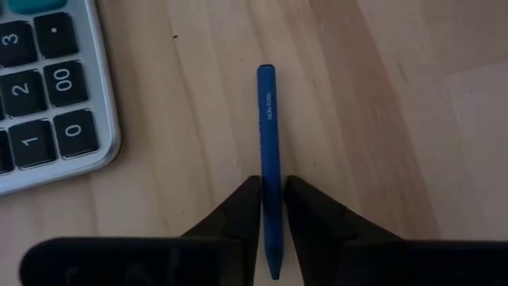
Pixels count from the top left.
[request] An arm moving in from the image's right side grabs the first object it reaches horizontally. Which is it, the grey calculator at (48, 87) or the blue crayon at (268, 143)?
[reply] the blue crayon
[request] Would it be wrong to deny that the blue crayon at (268, 143) is to the left of the grey calculator at (48, 87), from the camera's perspective?
[reply] no
[request] Cropping in from just one edge, from which edge, bottom or top, would the grey calculator at (48, 87) survive longer than the blue crayon at (268, 143)?
[reply] bottom
